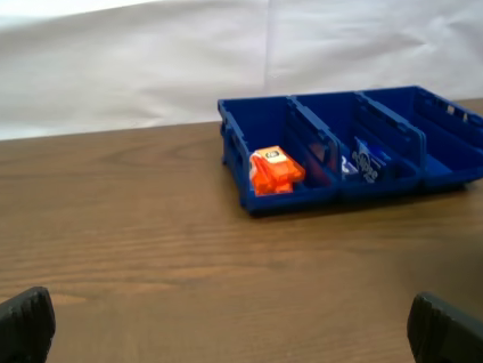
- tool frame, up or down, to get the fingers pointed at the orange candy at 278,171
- Down.
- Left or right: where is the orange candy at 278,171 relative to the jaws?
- Right.
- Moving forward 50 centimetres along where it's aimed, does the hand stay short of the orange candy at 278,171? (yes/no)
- No.
